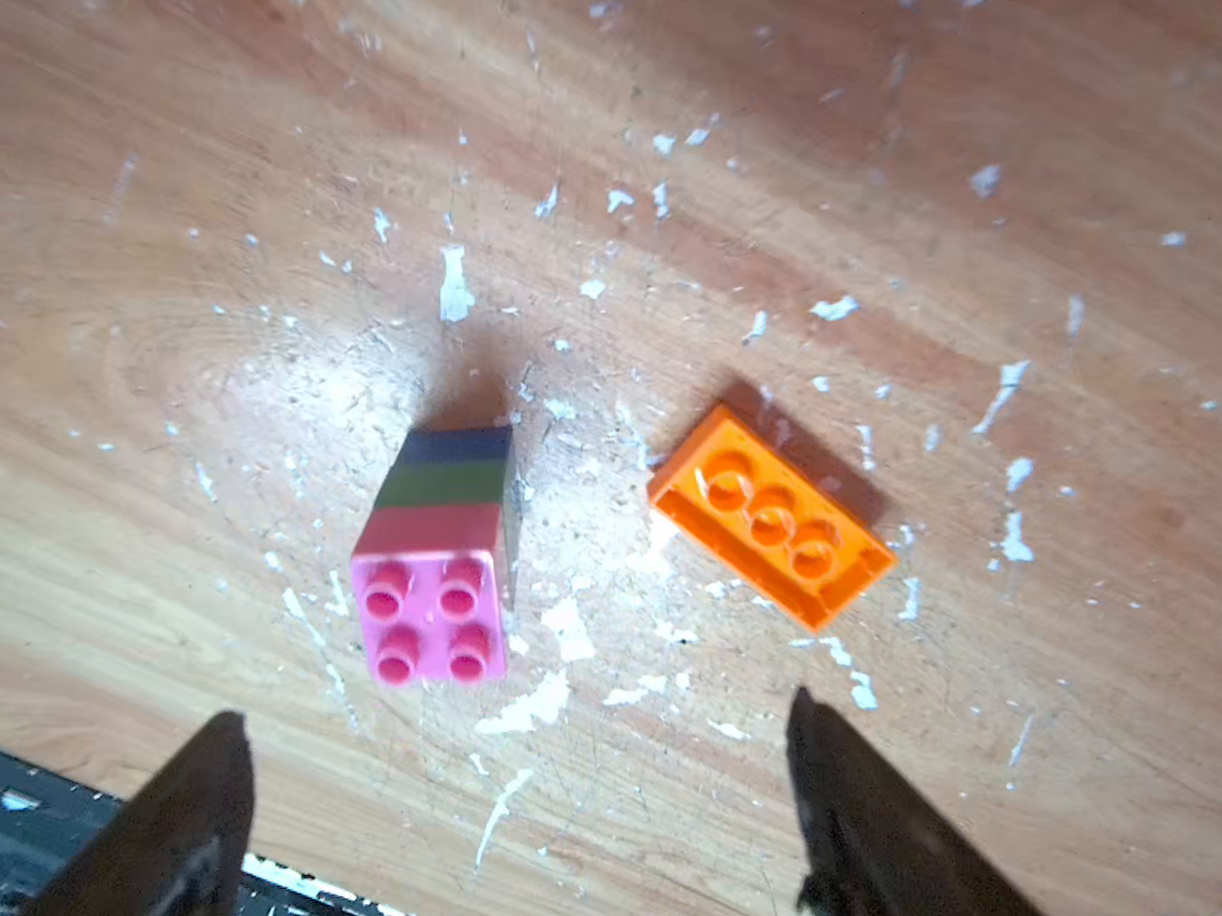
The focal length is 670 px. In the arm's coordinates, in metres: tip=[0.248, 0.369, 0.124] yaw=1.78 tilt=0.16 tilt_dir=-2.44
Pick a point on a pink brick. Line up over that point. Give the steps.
Pink brick: pixel (426, 565)
Spot straight below the gripper: (555, 423)
Gap right in the picture ≈ -0.026 m
Gap up in the picture ≈ -0.007 m
Picture right, in the arm's axes = (cos(yaw), sin(yaw)) = (cos(1.78), sin(1.78)) = (-0.208, 0.978)
Picture up, in the arm's axes = (-sin(yaw), cos(yaw)) = (-0.978, -0.208)
Move = gap right × picture right + gap up × picture up = -0.026 × (-0.208, 0.978) + (-0.007) × (-0.978, -0.208) = (0.012, -0.024) m
Target = tip + move = (0.248, 0.369) + (0.012, -0.024) = (0.260, 0.345) m
Distance to move = √(0.012² + (-0.024)²) = 0.027 m
Lined up already (within 0.02 m)? 0.027 ≥ 0.02, so no
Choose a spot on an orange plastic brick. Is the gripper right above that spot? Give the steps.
Orange plastic brick: pixel (745, 503)
Spot straight below the gripper: (555, 423)
Gap right in the picture ≈ 0.053 m
Gap up in the picture ≈ -0.015 m
Picture right, in the arm's axes = (cos(yaw), sin(yaw)) = (cos(1.78), sin(1.78)) = (-0.208, 0.978)
Picture up, in the arm's axes = (-sin(yaw), cos(yaw)) = (-0.978, -0.208)
Move = gap right × picture right + gap up × picture up = 0.053 × (-0.208, 0.978) + (-0.015) × (-0.978, -0.208) = (0.004, 0.055) m
Target = tip + move = (0.248, 0.369) + (0.004, 0.055) = (0.252, 0.424) m
Distance to move = √(0.004² + 0.055²) = 0.055 m
Lined up (within 0.02 m)? 0.055 ≥ 0.02, so no
